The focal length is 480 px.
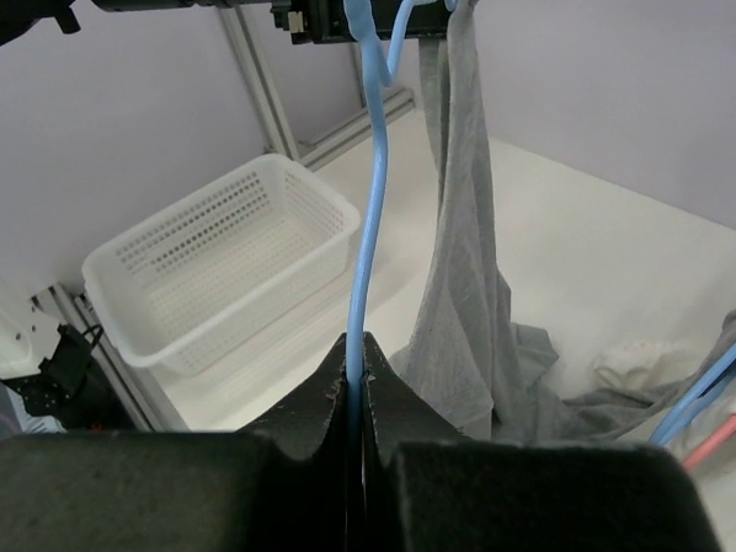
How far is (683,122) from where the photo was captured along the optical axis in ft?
2.050

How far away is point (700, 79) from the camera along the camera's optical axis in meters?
0.579

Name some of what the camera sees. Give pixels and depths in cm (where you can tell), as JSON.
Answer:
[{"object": "grey cloth", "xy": [465, 284]}, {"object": "white perforated basket", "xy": [220, 264], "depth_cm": 78.6}]

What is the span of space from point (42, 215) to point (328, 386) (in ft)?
2.749

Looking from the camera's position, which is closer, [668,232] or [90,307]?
[668,232]

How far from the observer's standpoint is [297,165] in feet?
2.492

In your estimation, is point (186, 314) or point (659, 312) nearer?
point (659, 312)

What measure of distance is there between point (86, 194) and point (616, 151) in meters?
0.842

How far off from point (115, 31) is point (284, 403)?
0.796 meters

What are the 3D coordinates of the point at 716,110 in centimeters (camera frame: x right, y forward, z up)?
(43.0, 58.7, 20.4)

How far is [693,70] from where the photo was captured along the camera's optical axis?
579 mm

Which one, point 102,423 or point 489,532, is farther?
point 102,423

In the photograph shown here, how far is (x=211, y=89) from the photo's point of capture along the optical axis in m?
0.833

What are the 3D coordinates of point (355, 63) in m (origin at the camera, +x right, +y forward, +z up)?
(-0.027, 1.020, 0.453)

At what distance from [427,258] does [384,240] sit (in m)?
0.080

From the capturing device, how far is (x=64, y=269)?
824mm

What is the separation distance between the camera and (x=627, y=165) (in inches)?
28.52

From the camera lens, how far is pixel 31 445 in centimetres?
3.3
